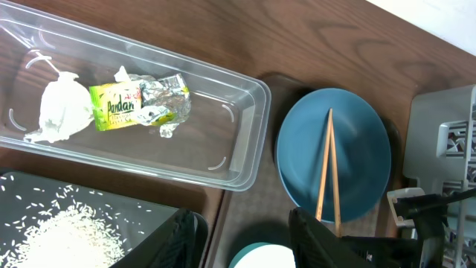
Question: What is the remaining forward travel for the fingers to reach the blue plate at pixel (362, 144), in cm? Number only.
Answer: 29.2

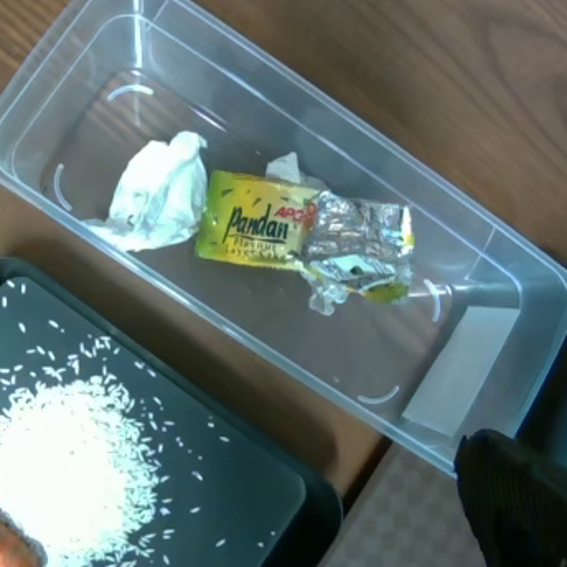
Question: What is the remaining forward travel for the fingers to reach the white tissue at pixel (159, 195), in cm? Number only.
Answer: 24.2

